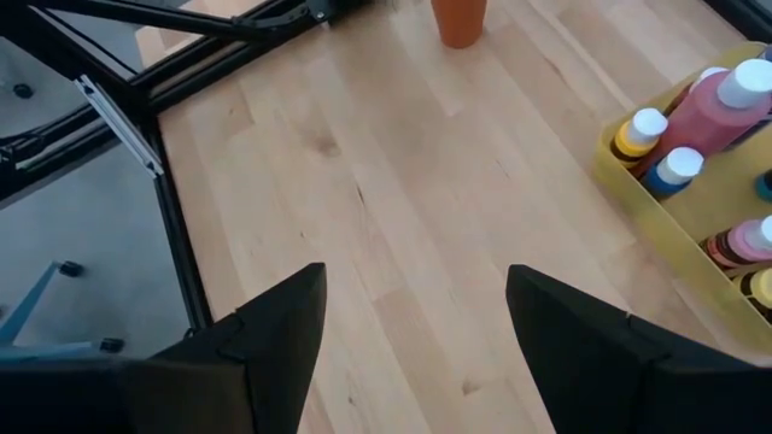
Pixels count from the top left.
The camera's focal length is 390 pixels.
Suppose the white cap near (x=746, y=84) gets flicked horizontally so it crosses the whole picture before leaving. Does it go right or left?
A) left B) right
A)
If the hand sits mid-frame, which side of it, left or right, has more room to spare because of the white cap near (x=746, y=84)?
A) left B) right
A)
